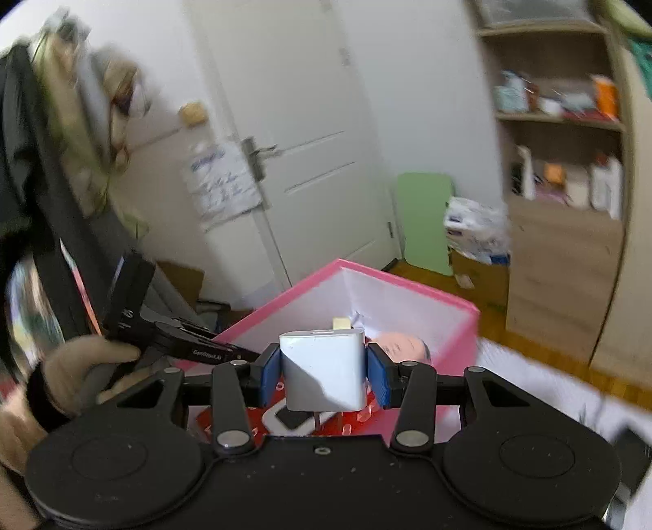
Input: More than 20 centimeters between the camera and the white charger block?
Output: no
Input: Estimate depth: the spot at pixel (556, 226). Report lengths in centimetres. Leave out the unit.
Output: 78.6
